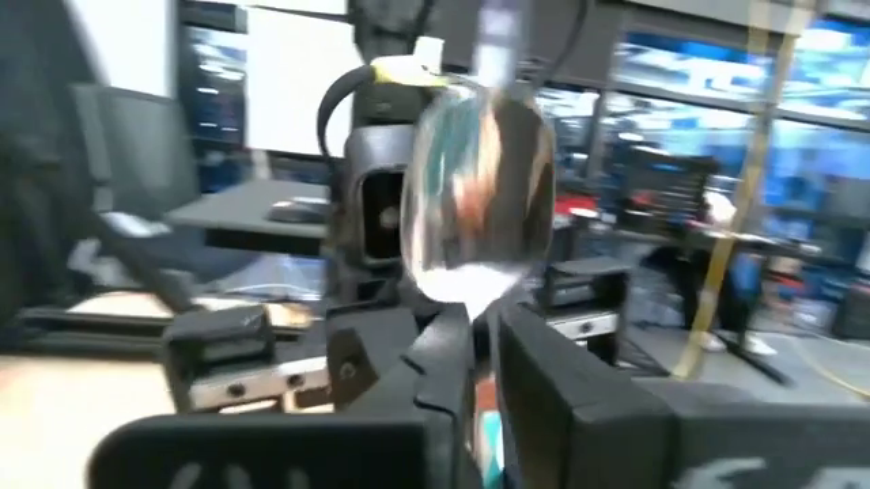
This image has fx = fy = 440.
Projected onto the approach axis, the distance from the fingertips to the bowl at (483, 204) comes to 3.1 cm.
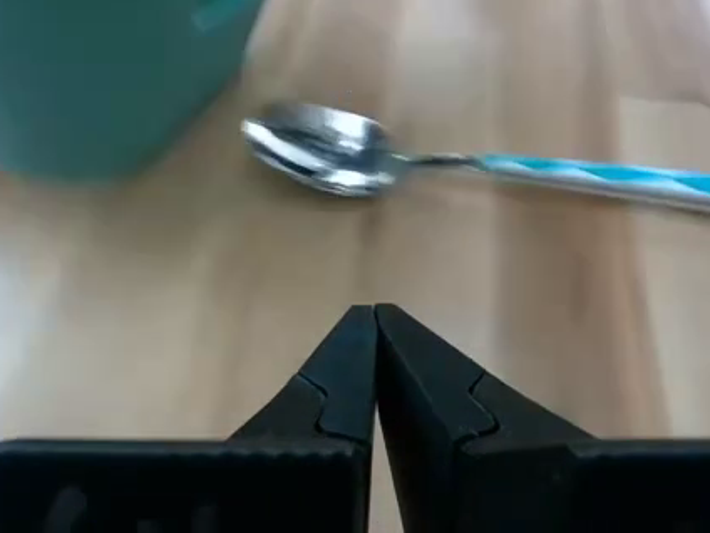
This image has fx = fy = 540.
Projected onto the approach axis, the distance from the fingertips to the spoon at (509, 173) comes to 8.5 cm.
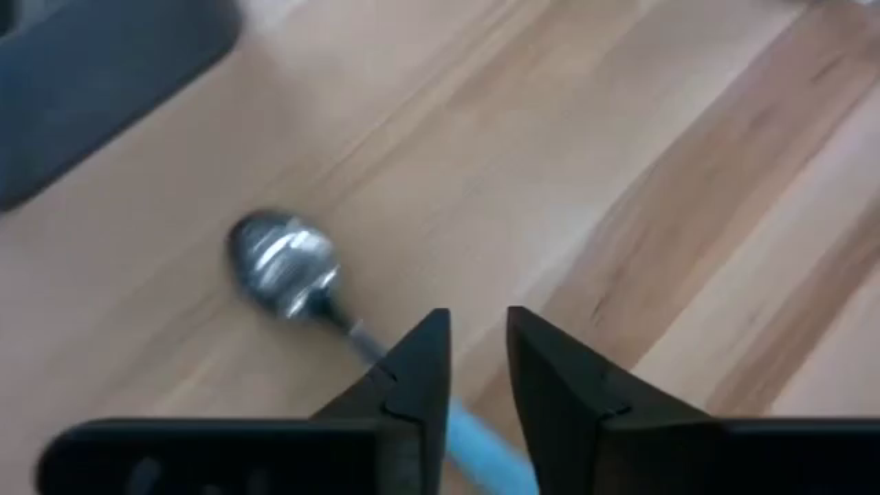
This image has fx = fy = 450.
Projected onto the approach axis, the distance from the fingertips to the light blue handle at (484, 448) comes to 1.3 cm.
